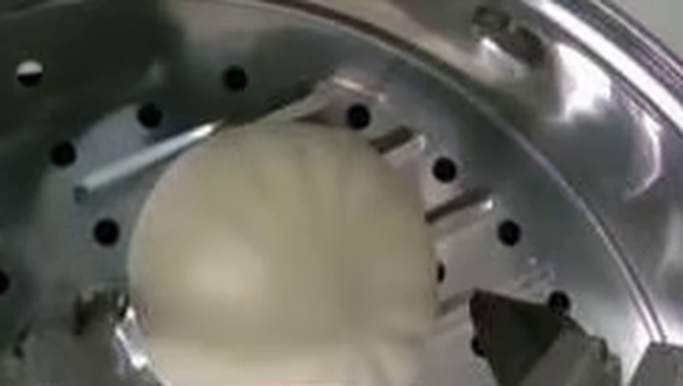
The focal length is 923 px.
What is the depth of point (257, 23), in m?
0.250
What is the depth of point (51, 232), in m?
0.235
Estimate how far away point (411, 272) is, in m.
0.241
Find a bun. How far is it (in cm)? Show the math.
Location: (280, 263)
Edge pixels: (130, 256), (436, 256)
Size in the image = 436 - 130 = 306 px
Actual size ≈ 8.1 cm
Distance = focal length · actual size / size in the image = 923 · 8.1 / 306 = 24.4 cm
